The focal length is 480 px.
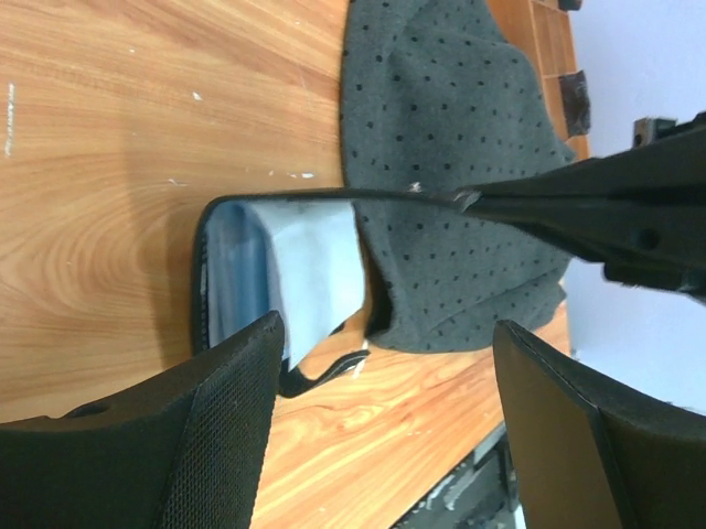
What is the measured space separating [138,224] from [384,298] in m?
0.156

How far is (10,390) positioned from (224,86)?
143 millimetres

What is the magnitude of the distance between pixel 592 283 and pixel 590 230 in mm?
671

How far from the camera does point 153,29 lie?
0.192m

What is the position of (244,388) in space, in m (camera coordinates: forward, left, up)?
(0.107, 0.024, -0.027)

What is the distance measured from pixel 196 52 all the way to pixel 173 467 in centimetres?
18.3

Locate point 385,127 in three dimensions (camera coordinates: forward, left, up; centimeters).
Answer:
(31.4, -2.2, 9.1)

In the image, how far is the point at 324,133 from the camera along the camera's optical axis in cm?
27.1

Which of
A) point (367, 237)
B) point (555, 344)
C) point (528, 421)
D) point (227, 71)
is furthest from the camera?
point (555, 344)

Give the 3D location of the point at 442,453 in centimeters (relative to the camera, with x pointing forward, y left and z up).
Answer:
(35.3, -6.8, -14.3)

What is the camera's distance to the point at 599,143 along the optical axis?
74.7cm

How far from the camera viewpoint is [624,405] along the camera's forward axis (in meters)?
0.079

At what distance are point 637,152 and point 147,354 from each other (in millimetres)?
192

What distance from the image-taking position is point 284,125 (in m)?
0.245

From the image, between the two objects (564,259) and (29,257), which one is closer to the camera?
(29,257)

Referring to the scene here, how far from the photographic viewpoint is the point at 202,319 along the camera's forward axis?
19.0 cm

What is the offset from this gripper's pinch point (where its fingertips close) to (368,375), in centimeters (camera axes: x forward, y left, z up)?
(13.8, 0.2, -4.7)

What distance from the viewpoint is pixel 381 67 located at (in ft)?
0.952

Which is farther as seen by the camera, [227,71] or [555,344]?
[555,344]

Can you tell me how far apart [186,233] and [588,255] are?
0.176 m

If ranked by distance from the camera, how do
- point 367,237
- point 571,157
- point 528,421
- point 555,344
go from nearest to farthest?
point 528,421 → point 367,237 → point 571,157 → point 555,344

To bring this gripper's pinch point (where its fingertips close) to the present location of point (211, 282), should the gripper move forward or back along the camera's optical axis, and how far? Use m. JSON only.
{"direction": "forward", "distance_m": 0.036}

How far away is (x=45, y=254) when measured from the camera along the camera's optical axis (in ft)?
0.508

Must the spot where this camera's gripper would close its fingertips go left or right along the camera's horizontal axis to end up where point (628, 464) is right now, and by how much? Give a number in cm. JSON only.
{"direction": "right", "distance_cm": 2.5}

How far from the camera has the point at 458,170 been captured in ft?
1.063

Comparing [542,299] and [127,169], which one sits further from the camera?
[542,299]

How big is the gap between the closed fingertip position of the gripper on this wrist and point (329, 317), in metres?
0.056
